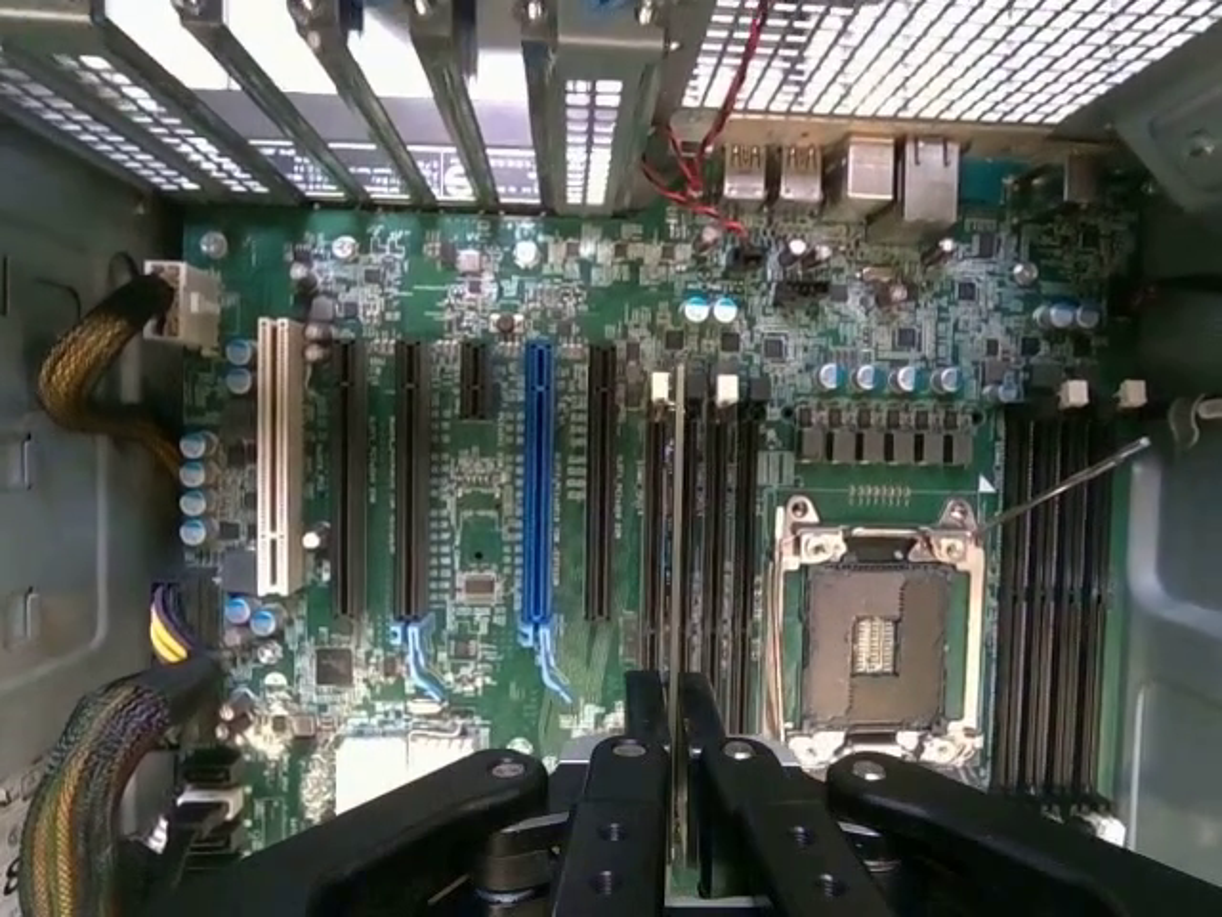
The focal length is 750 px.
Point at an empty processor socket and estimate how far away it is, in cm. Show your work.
Pixel: (883, 633)
Endpoints: (871, 728), (880, 563)
Span in pixels = sqrt((880 - 871)^2 + (728 - 563)^2) = 165 px
Actual span: about 5.7 cm
Depth = focal length * actual span / span in pixels = 750 * 5.7 / 165 = 25.9 cm
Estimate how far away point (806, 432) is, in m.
0.246
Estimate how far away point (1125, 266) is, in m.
0.258
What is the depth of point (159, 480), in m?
0.238
